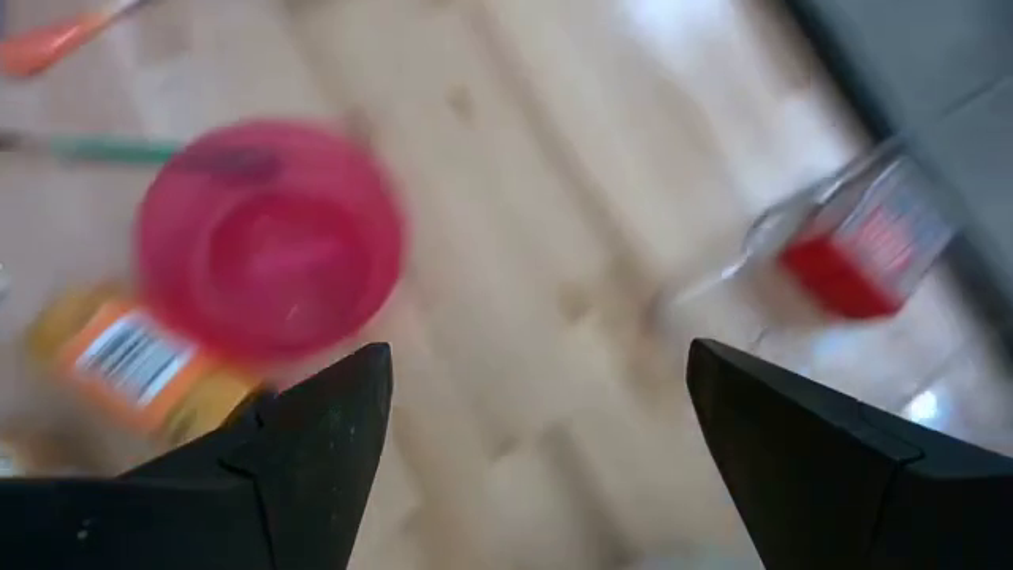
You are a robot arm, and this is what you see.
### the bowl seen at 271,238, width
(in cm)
13.7cm

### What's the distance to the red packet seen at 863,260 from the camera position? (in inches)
11.8in

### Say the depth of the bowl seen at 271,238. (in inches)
11.0in

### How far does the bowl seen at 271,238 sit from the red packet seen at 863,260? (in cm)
33.9cm

